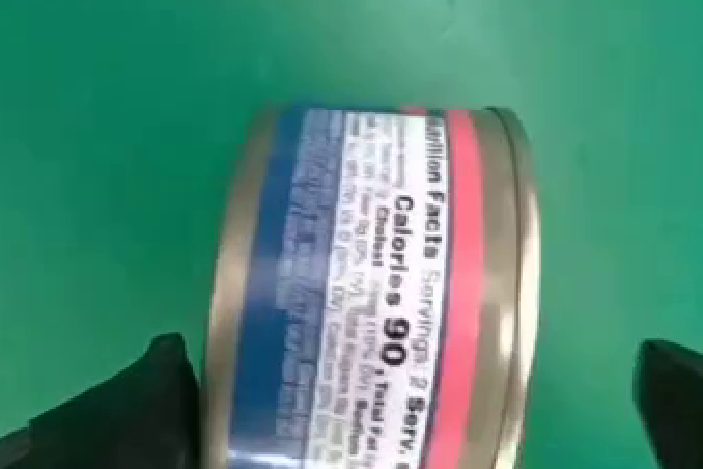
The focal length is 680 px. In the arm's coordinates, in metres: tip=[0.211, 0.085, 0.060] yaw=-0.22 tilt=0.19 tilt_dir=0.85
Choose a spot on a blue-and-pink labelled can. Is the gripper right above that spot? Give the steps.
Blue-and-pink labelled can: pixel (370, 335)
Going straight down, the gripper lands at: (434, 369)
Offset right in the picture ~ -0.012 m
Offset up in the picture ~ 0.011 m
Picture right, in the arm's axes = (cos(yaw), sin(yaw)) = (cos(-0.22), sin(-0.22)) = (0.976, -0.218)
Picture up, in the arm's axes = (-sin(yaw), cos(yaw)) = (0.218, 0.976)
Move = offset right * picture right + offset up * picture up = -0.012 * (0.976, -0.218) + 0.011 * (0.218, 0.976) = (-0.009, 0.013) m
New position = tip + move = (0.211, 0.085) + (-0.009, 0.013) = (0.202, 0.098) m
Distance to move = sqrt((-0.009)**2 + 0.013**2) = 0.016 m
Lined up (within 0.02 m)? 0.016 < 0.02, so yes
